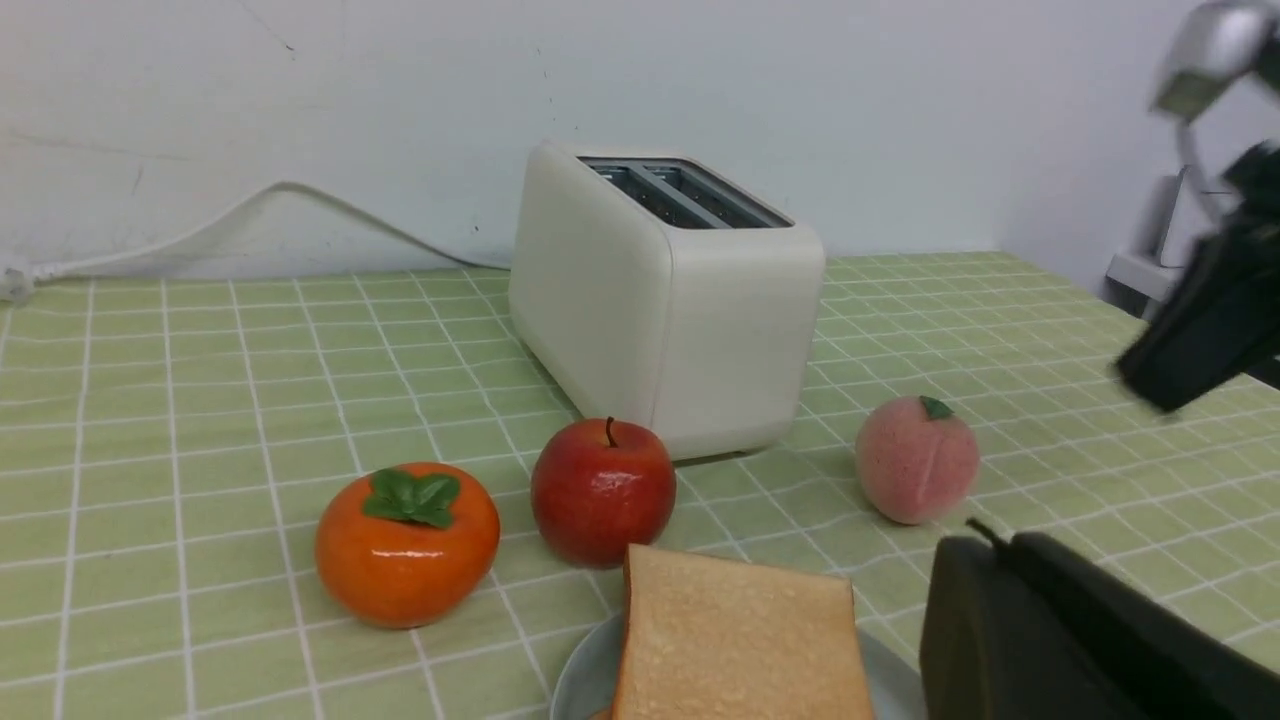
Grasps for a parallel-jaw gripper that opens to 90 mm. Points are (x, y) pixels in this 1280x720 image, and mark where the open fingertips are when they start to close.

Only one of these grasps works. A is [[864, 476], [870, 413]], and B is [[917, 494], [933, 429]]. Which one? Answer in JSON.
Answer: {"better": "B", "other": "slips"}

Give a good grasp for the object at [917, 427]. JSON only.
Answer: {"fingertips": [[851, 424], [986, 472]]}

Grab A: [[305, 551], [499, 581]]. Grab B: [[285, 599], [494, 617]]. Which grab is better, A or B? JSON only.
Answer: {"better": "A", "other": "slips"}

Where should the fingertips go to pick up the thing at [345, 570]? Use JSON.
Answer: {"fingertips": [[309, 545], [503, 566]]}

